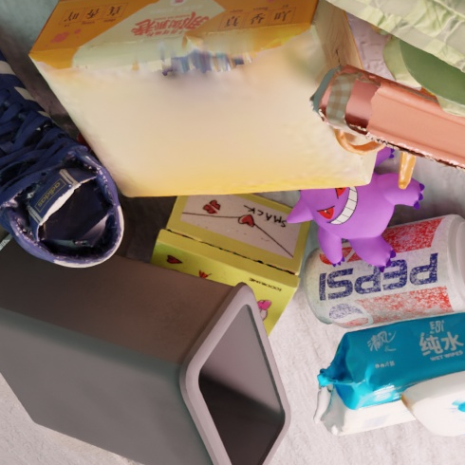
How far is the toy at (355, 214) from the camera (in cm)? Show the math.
Edge pixels: (294, 206), (418, 206)
Real size ≈ 9.6 cm
Size in the image = 418 - 294 = 124 px
Focal length ≈ 870 px
Distance = focal length * real size / size in the image = 870 * 9.6 / 124 = 67.4 cm
